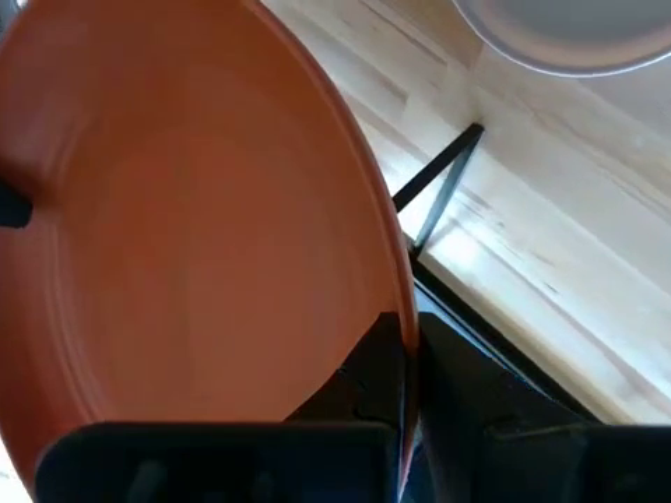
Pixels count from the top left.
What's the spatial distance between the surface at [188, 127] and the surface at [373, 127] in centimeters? about 32 centimetres
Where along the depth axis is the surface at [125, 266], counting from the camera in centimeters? about 18 centimetres
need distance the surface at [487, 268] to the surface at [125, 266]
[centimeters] about 35 centimetres
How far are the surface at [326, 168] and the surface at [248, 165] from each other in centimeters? about 3 centimetres
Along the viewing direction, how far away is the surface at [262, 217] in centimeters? about 14 centimetres
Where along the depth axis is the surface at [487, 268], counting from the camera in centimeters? about 44 centimetres
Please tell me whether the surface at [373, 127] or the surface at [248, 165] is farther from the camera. the surface at [373, 127]
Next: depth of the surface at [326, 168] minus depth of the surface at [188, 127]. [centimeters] about -3 centimetres
